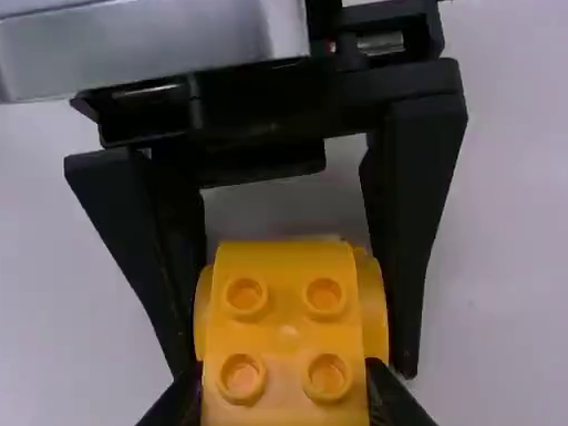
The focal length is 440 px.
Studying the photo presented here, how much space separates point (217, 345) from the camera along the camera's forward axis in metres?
0.09

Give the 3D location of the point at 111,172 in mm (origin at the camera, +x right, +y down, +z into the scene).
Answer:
(-42, -10, 106)

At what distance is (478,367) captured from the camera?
0.13 meters

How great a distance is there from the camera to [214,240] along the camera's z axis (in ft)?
0.56

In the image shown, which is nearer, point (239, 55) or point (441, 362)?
point (239, 55)

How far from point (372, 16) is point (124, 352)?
0.13 m

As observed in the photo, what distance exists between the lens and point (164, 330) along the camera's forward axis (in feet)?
0.39

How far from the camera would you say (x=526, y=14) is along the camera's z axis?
9.02 inches

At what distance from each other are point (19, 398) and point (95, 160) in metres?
0.09

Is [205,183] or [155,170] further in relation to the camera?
[205,183]

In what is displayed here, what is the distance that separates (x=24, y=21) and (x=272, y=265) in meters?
0.06

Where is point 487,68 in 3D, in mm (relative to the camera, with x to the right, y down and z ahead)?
(98, -70, 209)

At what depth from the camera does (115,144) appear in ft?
0.35

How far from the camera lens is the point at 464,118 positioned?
0.10 metres

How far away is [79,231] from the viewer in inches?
7.10

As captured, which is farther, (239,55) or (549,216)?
(549,216)

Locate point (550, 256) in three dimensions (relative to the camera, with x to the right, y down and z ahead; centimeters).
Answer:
(9.3, 1.5, 15.0)

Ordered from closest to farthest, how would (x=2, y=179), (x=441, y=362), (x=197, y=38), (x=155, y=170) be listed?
1. (x=197, y=38)
2. (x=155, y=170)
3. (x=441, y=362)
4. (x=2, y=179)

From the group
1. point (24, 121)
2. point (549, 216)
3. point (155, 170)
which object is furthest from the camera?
point (24, 121)

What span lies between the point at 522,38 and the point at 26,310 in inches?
10.12

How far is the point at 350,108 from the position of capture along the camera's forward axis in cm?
10.5

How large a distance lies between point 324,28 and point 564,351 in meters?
0.12
